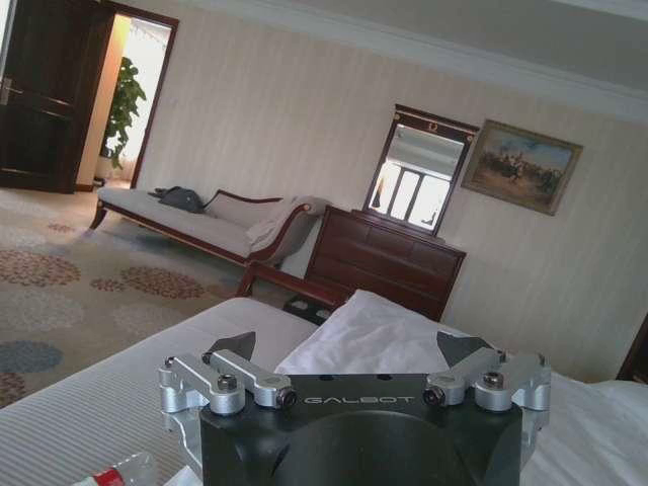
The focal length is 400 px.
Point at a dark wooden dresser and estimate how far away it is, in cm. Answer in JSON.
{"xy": [368, 253], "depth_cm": 322.8}
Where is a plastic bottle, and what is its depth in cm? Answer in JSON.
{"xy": [138, 470], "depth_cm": 63.3}
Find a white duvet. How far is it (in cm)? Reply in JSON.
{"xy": [592, 444], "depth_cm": 100.3}
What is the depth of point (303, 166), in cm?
375.3
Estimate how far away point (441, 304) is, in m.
3.135
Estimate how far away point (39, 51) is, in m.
3.651
